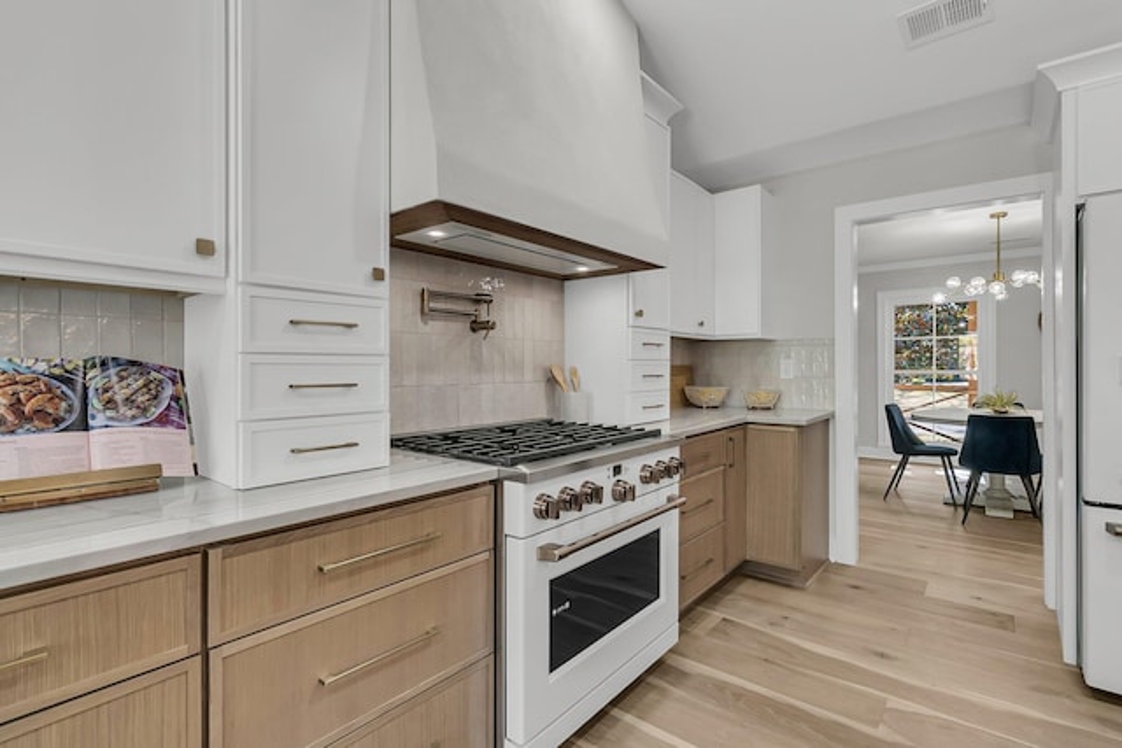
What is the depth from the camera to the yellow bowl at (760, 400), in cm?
351.0
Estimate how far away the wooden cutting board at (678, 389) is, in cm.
368.0
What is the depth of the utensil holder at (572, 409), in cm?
260.5
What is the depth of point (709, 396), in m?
3.605
